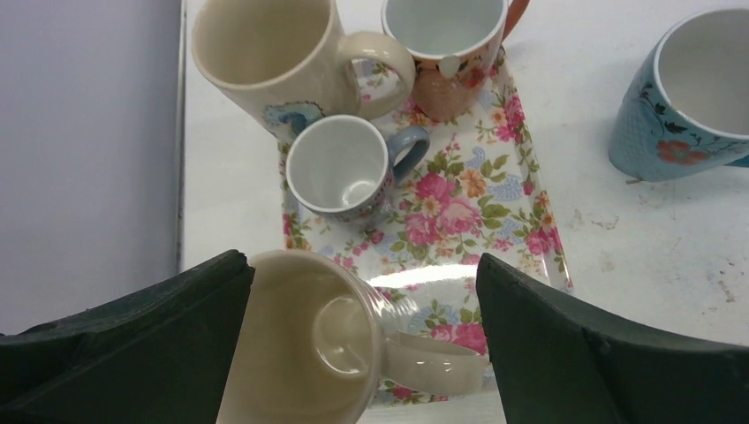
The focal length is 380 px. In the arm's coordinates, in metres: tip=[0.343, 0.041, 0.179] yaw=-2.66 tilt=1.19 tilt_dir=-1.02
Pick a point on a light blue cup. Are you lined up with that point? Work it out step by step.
Light blue cup: pixel (679, 136)
Spot straight below the gripper: (407, 298)
Offset right in the picture ≈ 0.166 m
Offset up in the picture ≈ 0.078 m
Picture right, in the arm's axes = (cos(yaw), sin(yaw)) = (cos(-2.66), sin(-2.66)) = (-0.886, -0.463)
Picture up, in the arm's axes = (-sin(yaw), cos(yaw)) = (0.463, -0.886)
Move = offset right × picture right + offset up × picture up = 0.166 × (-0.886, -0.463) + 0.078 × (0.463, -0.886) = (-0.111, -0.146) m
Goal = tip + move = (0.343, 0.041) + (-0.111, -0.146) = (0.232, -0.105) m
Length of the move = √((-0.111)² + (-0.146)²) = 0.183 m
Lined up (within 0.02 m)? 0.183 ≥ 0.02, so no
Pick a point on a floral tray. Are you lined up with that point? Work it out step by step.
Floral tray: pixel (472, 209)
Spot straight below the gripper: (407, 298)
Offset right in the picture ≈ 0.054 m
Offset up in the picture ≈ 0.070 m
Picture right, in the arm's axes = (cos(yaw), sin(yaw)) = (cos(-2.66), sin(-2.66)) = (-0.886, -0.463)
Picture up, in the arm's axes = (-sin(yaw), cos(yaw)) = (0.463, -0.886)
Move = offset right × picture right + offset up × picture up = 0.054 × (-0.886, -0.463) + 0.070 × (0.463, -0.886) = (-0.015, -0.087) m
Goal = tip + move = (0.343, 0.041) + (-0.015, -0.087) = (0.328, -0.046) m
Length of the move = √((-0.015)² + (-0.087)²) = 0.088 m
Lined up (within 0.02 m)? 0.088 ≥ 0.02, so no
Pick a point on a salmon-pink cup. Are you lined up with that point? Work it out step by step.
Salmon-pink cup: pixel (450, 31)
Spot straight below the gripper: (407, 298)
Offset right in the picture ≈ 0.045 m
Offset up in the picture ≈ 0.190 m
Picture right, in the arm's axes = (cos(yaw), sin(yaw)) = (cos(-2.66), sin(-2.66)) = (-0.886, -0.463)
Picture up, in the arm's axes = (-sin(yaw), cos(yaw)) = (0.463, -0.886)
Move = offset right × picture right + offset up × picture up = 0.045 × (-0.886, -0.463) + 0.190 × (0.463, -0.886) = (0.048, -0.189) m
Goal = tip + move = (0.343, 0.041) + (0.048, -0.189) = (0.391, -0.148) m
Length of the move = √(0.048² + (-0.189)²) = 0.195 m
Lined up (within 0.02 m)? 0.195 ≥ 0.02, so no
